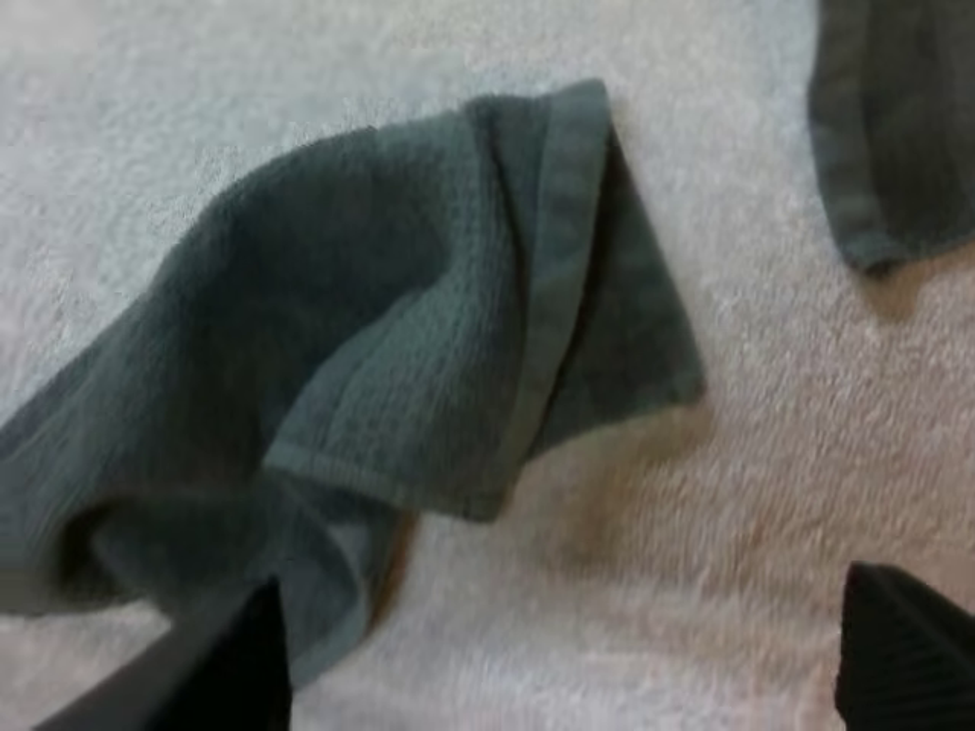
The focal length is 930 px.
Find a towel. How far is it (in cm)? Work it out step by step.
Position in the image: (415, 303)
Opposite edges: (26, 611), (627, 171)
Size in pixels = √((627 - 26)² + (611 - 171)²) = 745 px
Real size ≈ 26.0 cm
Distance = focal length · real size / size in pixels = 930 · 26.0 / 745 = 32.5 cm
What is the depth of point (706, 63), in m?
0.333
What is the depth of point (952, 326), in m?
0.307
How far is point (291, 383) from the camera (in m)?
0.313
